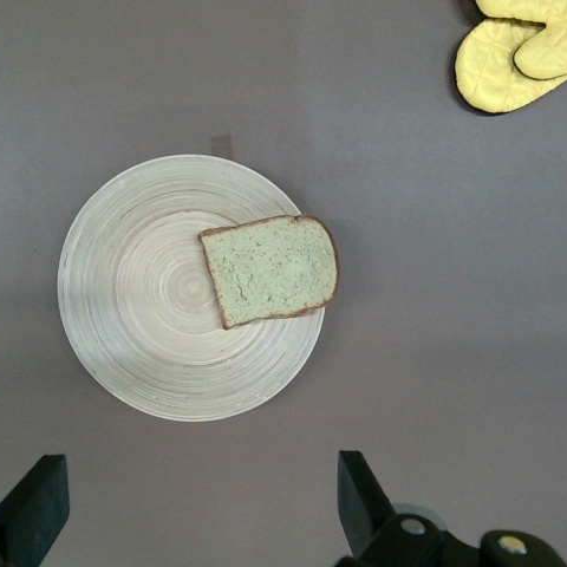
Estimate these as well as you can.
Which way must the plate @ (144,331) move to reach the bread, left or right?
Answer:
right
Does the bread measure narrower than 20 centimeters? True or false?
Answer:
true
